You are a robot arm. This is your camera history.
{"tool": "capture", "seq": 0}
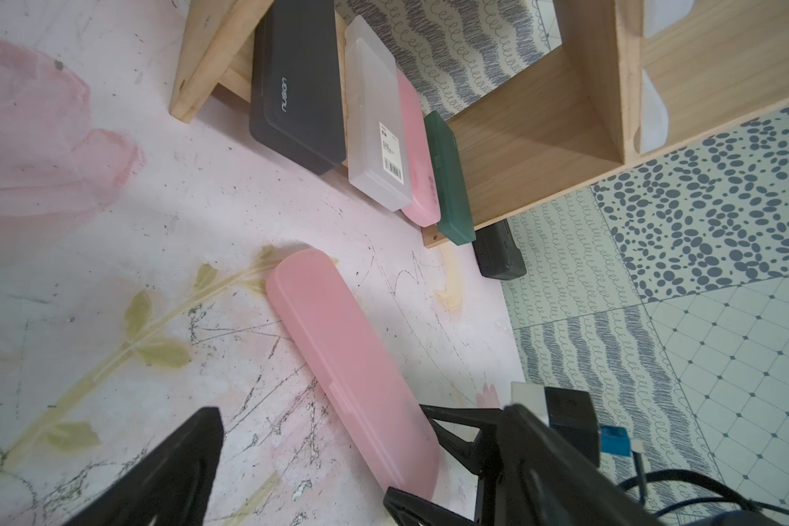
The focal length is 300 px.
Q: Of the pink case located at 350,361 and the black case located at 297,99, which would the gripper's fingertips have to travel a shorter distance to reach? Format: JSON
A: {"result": "pink case"}
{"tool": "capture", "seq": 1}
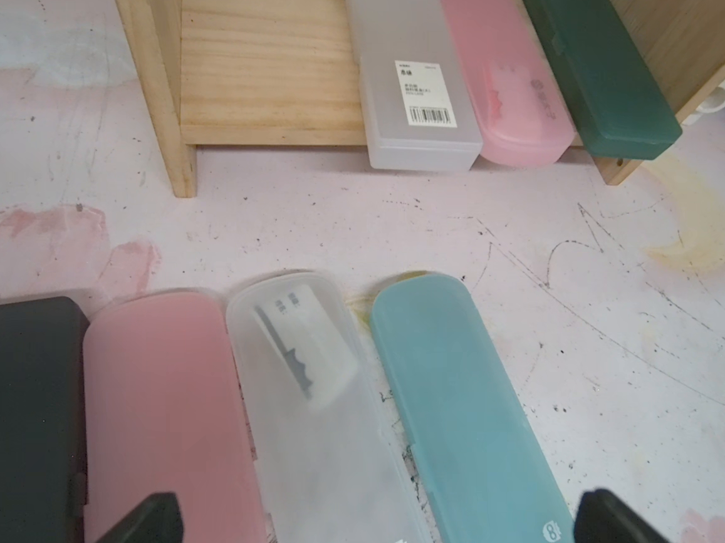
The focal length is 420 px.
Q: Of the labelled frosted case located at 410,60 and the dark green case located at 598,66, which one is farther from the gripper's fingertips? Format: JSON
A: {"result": "dark green case"}
